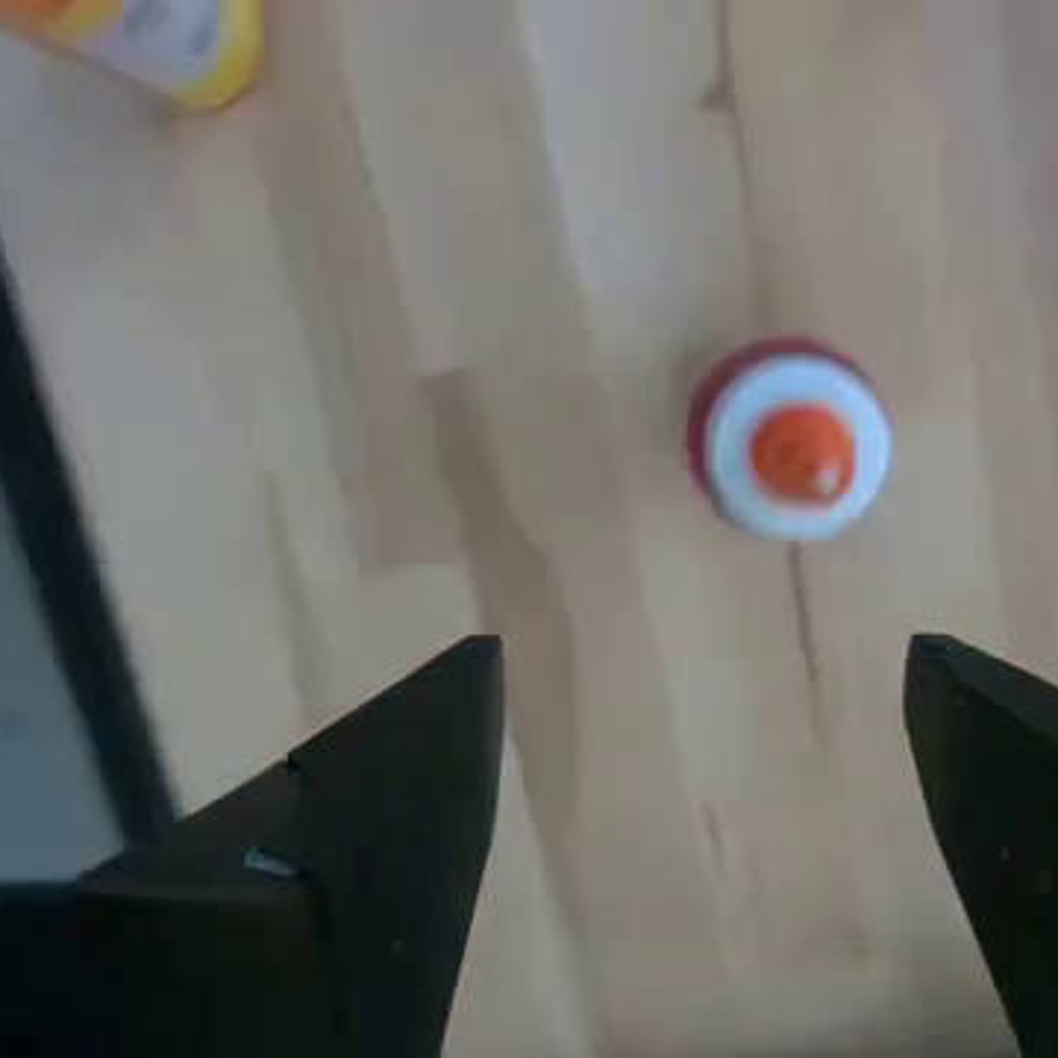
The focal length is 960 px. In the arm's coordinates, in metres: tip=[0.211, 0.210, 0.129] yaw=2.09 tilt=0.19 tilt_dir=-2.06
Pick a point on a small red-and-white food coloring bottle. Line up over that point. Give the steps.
Small red-and-white food coloring bottle: pixel (789, 442)
Going straight down, the gripper lands at: (735, 492)
Offset right in the picture ≈ 0.008 m
Offset up in the picture ≈ 0.024 m
Picture right, in the arm's axes = (cos(yaw), sin(yaw)) = (cos(2.09), sin(2.09)) = (-0.496, 0.868)
Picture up, in the arm's axes = (-sin(yaw), cos(yaw)) = (-0.868, -0.496)
Move = offset right × picture right + offset up × picture up = 0.008 × (-0.496, 0.868) + 0.024 × (-0.868, -0.496) = (-0.025, -0.005) m
Target = tip + move = (0.211, 0.210) + (-0.025, -0.005) = (0.186, 0.205) m
Distance to move = √((-0.025)² + (-0.005)²) = 0.025 m
Lined up before moving (within 0.02 m)? 0.025 ≥ 0.02, so no
